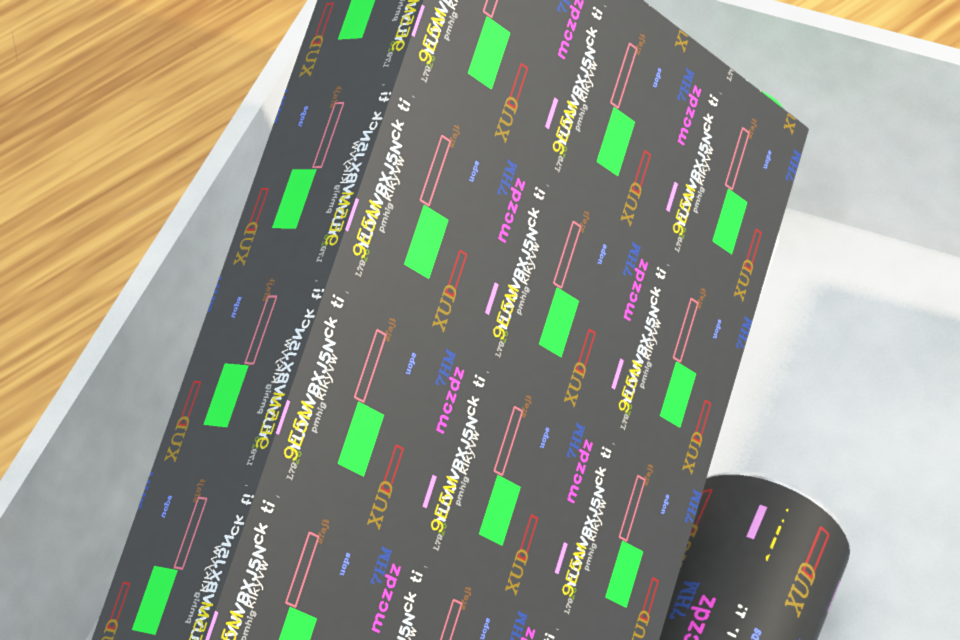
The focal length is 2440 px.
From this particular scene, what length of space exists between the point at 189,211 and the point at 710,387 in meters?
0.220

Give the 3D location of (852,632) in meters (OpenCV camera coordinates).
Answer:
(0.145, 0.121, 0.949)

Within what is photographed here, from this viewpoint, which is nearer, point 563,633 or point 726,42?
point 563,633

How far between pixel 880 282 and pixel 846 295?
0.054 ft

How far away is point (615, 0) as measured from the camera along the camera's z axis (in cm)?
81.6

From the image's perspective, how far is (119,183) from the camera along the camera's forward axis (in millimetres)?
1113

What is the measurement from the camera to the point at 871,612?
37.56 inches

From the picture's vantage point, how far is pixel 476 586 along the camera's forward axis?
0.781 meters

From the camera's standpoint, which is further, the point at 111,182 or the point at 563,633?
the point at 111,182

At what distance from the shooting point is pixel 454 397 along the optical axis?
0.771 metres

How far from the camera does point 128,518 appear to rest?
3.181 ft

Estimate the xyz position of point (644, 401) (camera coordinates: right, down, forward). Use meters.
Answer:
(0.056, 0.028, 0.834)

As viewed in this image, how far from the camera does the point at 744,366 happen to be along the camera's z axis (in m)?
1.028

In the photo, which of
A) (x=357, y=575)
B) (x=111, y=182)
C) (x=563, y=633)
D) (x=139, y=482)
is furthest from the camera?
(x=111, y=182)

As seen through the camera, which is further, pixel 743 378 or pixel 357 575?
pixel 743 378

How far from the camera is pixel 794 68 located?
100.7cm

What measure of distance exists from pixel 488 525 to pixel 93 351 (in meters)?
0.196

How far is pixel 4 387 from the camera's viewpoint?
3.435ft

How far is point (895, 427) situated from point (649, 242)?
21.8 centimetres

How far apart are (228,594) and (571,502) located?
0.477 feet

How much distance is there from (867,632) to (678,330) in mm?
177

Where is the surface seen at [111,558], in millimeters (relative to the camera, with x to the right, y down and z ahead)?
(-146, 94, 965)

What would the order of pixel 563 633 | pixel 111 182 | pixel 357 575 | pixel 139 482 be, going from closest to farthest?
1. pixel 357 575
2. pixel 563 633
3. pixel 139 482
4. pixel 111 182
